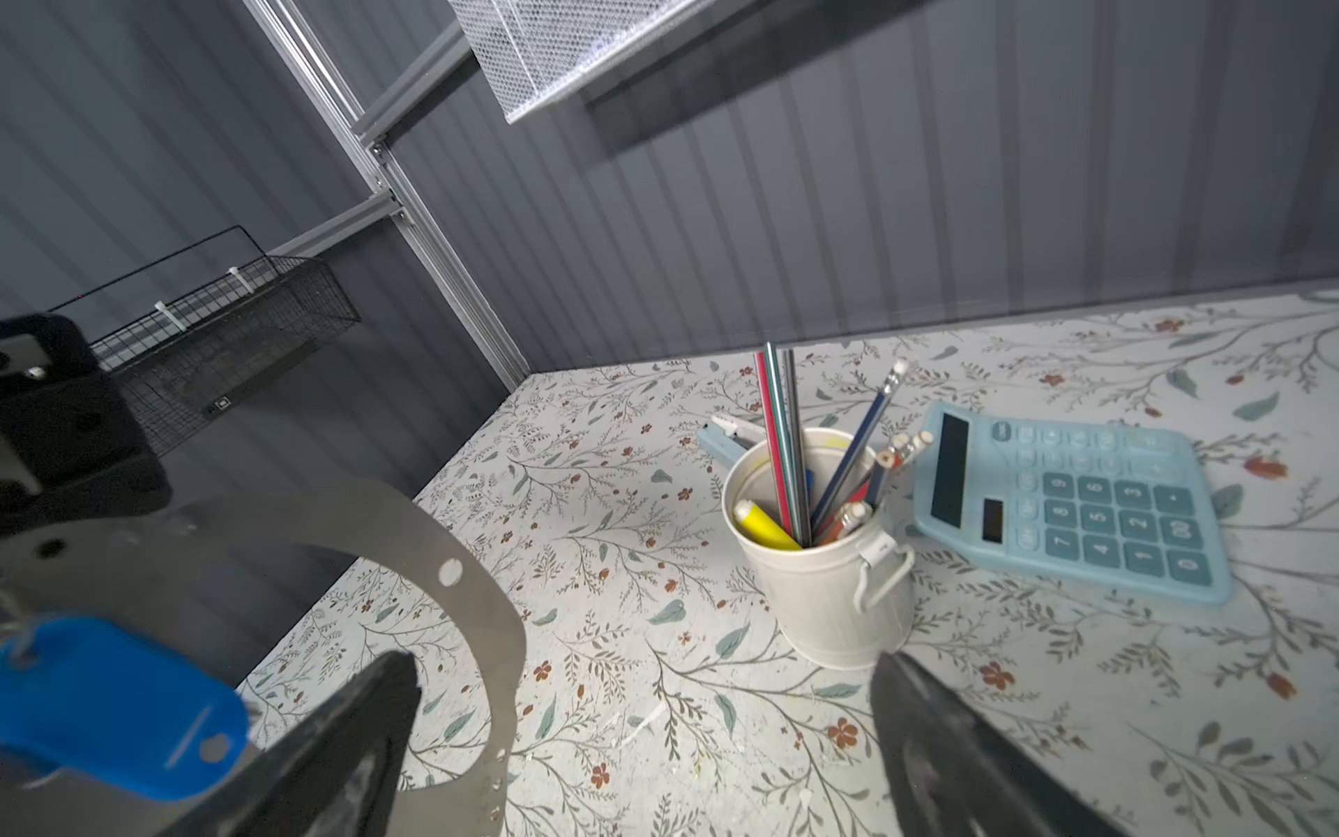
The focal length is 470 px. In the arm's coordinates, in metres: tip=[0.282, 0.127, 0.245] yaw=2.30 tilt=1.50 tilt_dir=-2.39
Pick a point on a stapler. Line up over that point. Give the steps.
Stapler: at (724, 441)
Where the gripper would land: below the image
Error right in the image: about 0.004 m
Error up in the image: about 0.339 m
Image right, in the arm's axes = (cos(yaw), sin(yaw)) = (cos(2.30), sin(2.30)) = (-0.666, 0.746)
Image up, in the arm's axes = (-sin(yaw), cos(yaw)) = (-0.746, -0.666)
Move = error right * image right + error up * image up = 0.004 * (-0.666, 0.746) + 0.339 * (-0.746, -0.666) = (-0.256, -0.223) m
New position = tip + move = (0.282, 0.127) + (-0.256, -0.223) = (0.026, -0.096) m
Length of the move = sqrt((-0.256)^2 + (-0.223)^2) = 0.340 m
Lined up already (within 0.02 m)? 0.340 >= 0.02, so no
